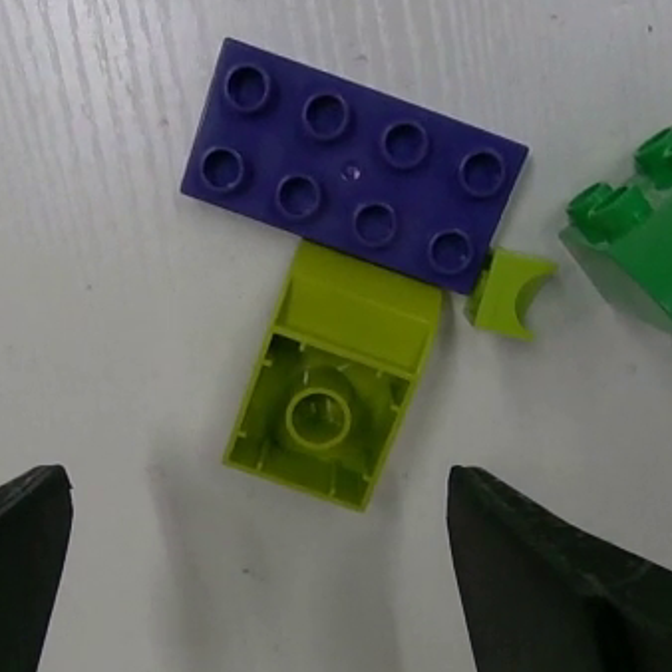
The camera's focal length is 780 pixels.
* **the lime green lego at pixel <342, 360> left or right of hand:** right
